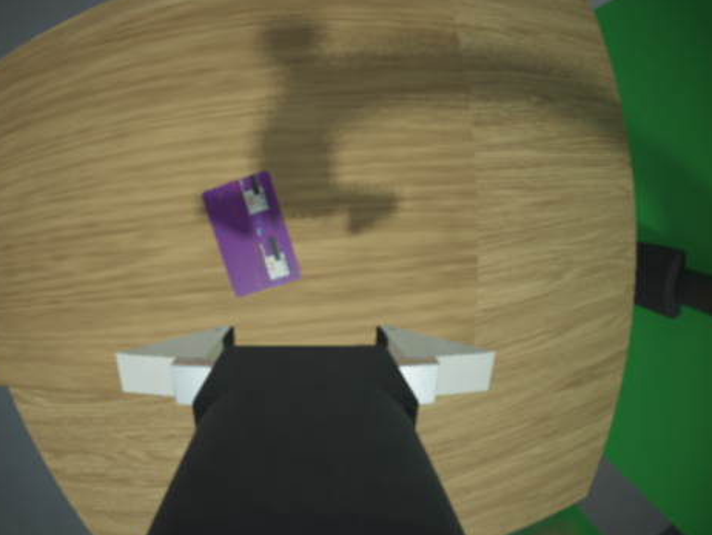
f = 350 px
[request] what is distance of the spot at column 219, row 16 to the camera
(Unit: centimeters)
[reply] 21.9 centimeters
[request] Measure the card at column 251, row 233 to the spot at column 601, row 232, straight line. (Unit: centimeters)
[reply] 34.3 centimeters
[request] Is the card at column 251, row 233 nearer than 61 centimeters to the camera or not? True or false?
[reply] true
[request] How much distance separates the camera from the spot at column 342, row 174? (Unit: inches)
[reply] 10.2 inches
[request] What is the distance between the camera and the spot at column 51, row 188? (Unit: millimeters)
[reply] 216 millimeters
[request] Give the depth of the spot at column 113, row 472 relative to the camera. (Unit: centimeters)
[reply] 26.9 centimeters
